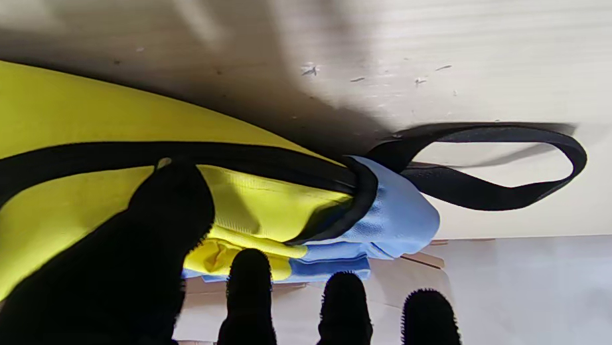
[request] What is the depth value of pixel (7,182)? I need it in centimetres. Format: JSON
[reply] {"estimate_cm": 10.3}
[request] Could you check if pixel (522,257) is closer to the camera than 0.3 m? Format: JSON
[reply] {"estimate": false}
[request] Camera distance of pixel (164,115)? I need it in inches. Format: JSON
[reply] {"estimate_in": 5.4}
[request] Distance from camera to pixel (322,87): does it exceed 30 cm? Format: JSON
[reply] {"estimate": false}
